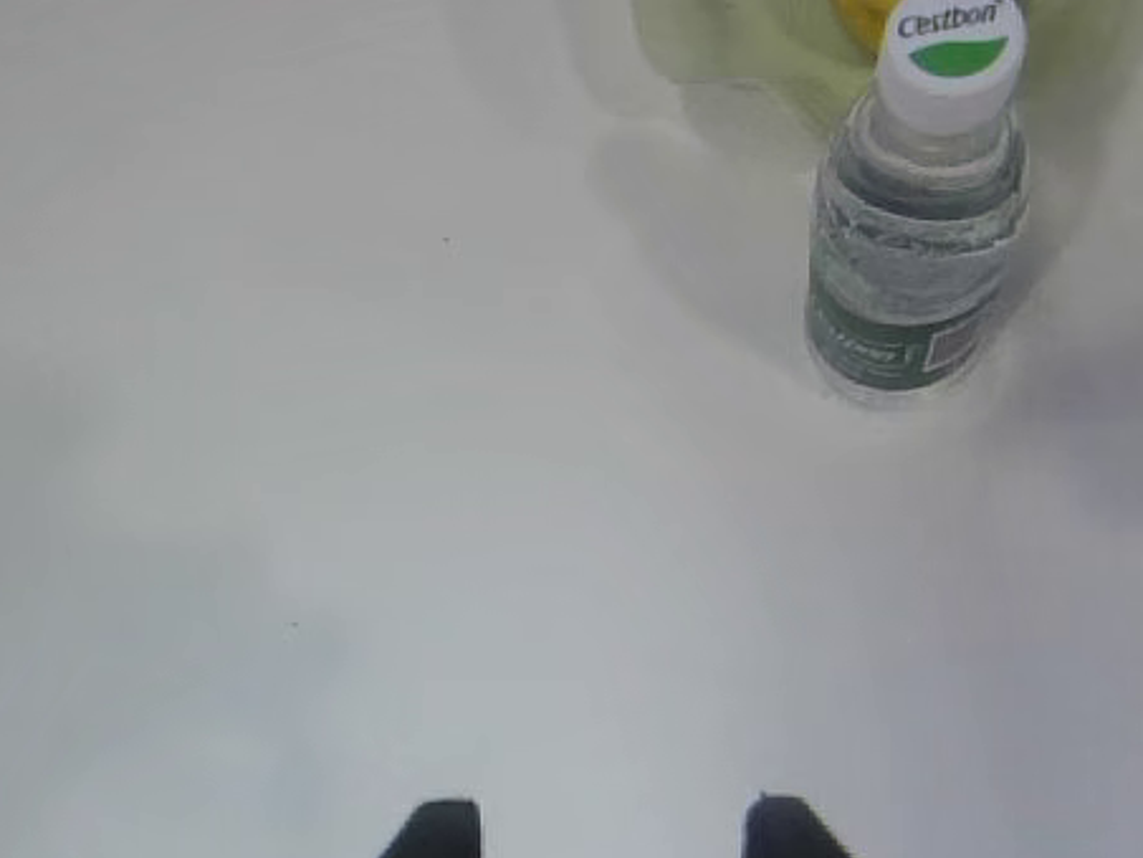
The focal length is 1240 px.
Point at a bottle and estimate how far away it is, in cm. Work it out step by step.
Position in the image: (924, 173)
Opposite edges: (815, 192), (1024, 206)
Span in pixels = sqrt((1024 - 815)^2 + (206 - 192)^2) = 209 px
Physical span ≈ 5.5 cm
Distance = focal length * physical span / span in pixels = 1240 * 5.5 / 209 = 32.6 cm
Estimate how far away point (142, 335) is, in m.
0.503
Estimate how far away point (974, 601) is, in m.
0.424
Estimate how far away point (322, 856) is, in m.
0.441
